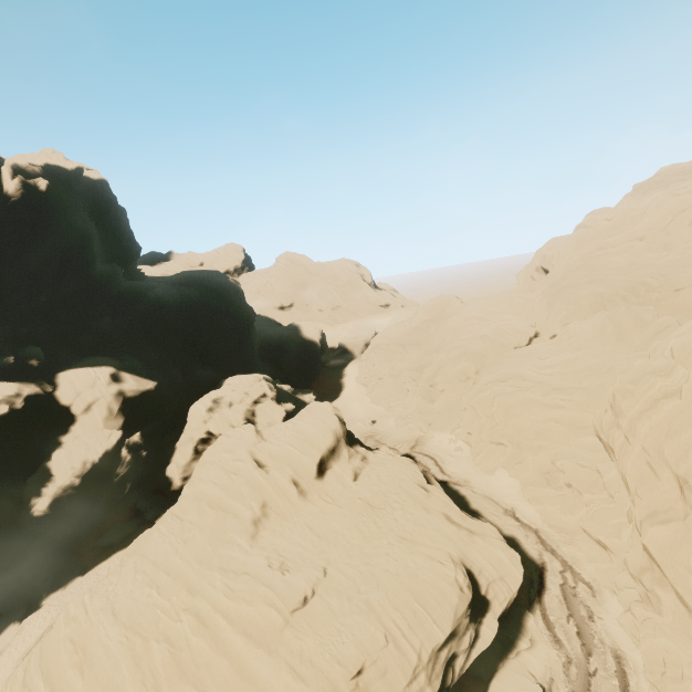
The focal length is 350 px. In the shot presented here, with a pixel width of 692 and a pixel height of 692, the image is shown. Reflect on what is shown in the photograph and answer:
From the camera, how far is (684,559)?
1234cm

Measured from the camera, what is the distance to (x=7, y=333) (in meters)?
40.5

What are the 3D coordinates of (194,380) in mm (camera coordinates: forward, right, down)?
(53005, -22735, 5256)

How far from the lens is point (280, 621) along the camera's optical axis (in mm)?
17363

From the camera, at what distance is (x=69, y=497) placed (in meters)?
35.4

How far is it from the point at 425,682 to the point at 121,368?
44.0m

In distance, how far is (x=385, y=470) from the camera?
96.2ft

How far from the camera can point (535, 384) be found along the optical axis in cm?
3446

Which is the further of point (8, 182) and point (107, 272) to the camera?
point (107, 272)

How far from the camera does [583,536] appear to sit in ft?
86.2

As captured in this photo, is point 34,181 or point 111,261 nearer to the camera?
point 34,181

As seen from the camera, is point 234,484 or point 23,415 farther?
point 23,415

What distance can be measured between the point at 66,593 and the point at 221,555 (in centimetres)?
2436

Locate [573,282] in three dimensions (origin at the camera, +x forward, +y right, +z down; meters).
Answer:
(41.75, 26.89, -7.49)

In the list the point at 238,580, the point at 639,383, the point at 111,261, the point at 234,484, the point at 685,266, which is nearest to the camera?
the point at 639,383

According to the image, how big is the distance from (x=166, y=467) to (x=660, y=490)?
146ft

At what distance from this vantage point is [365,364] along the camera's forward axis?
211 feet

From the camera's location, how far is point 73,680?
1941 cm

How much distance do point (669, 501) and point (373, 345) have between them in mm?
49187

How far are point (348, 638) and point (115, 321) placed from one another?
5042cm

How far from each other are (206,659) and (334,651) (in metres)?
6.47

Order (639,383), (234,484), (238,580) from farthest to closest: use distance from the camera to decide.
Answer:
(234,484)
(238,580)
(639,383)

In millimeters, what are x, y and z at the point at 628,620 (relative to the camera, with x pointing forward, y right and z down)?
(16810, 13398, 13047)
